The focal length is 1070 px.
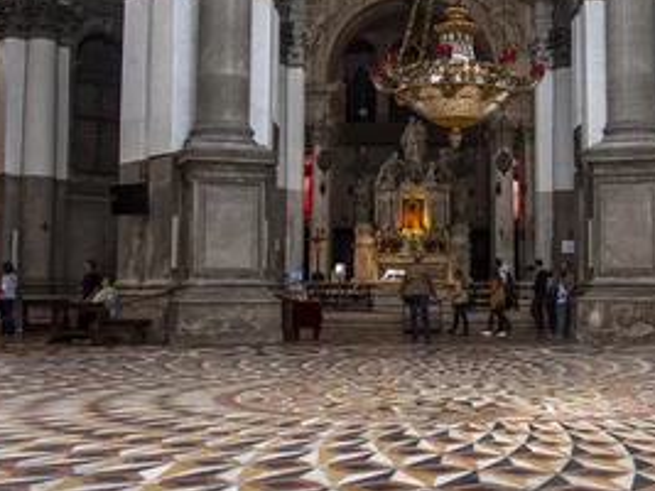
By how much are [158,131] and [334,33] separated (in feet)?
60.9

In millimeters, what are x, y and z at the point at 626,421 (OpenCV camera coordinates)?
(1877, 1100, 6658)

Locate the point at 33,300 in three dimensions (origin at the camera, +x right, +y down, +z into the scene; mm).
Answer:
(-5541, 1022, 21080)

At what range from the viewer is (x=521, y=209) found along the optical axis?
33876 mm

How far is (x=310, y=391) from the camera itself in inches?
339

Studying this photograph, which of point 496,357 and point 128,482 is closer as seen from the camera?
point 128,482

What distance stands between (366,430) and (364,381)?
315cm

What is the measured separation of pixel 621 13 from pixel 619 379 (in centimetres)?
768

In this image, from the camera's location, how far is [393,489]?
4.59 m

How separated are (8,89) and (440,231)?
1663 centimetres

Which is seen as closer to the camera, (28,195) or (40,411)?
(40,411)

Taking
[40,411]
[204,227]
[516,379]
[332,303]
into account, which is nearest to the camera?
[40,411]

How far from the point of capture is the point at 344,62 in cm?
4083

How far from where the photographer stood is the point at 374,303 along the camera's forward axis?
86.2 feet

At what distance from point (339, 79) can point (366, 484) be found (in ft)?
107

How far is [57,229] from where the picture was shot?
2197 centimetres

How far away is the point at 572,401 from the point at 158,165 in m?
9.62

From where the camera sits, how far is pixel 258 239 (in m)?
15.4

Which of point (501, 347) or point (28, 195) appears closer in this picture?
point (501, 347)

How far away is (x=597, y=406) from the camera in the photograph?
7.48 metres

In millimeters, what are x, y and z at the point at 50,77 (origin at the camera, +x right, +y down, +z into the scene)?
(-5525, -3389, 21977)

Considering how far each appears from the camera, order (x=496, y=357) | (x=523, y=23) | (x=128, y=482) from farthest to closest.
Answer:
(x=523, y=23)
(x=496, y=357)
(x=128, y=482)

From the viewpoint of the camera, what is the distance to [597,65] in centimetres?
1661
